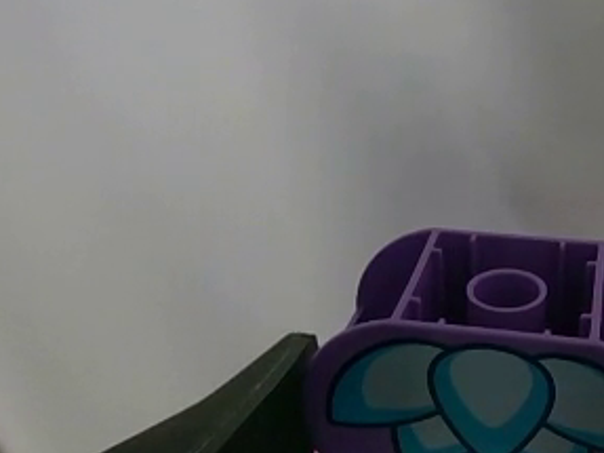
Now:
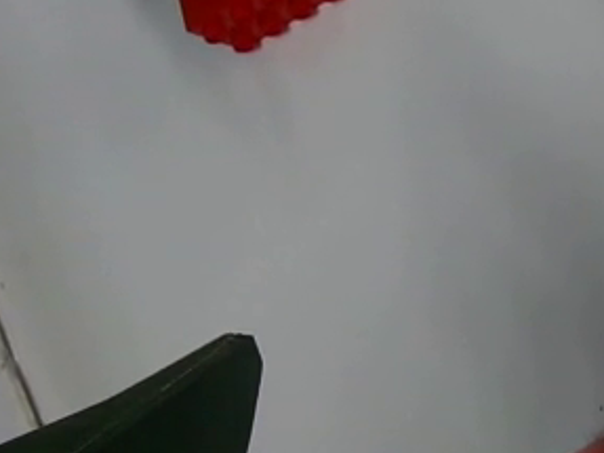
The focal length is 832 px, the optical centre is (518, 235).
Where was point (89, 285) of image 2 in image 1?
[8, 130]
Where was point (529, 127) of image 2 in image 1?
out of view
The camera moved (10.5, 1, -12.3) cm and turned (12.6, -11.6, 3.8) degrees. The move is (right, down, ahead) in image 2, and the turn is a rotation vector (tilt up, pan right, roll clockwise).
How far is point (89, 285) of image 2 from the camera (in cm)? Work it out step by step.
In image 1: (8, 130)
Lens distortion: too large to triangulate
Depth ≈ 39.0 cm
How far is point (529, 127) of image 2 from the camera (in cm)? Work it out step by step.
In image 1: out of view, so can't triangulate
Depth ≈ 29.6 cm
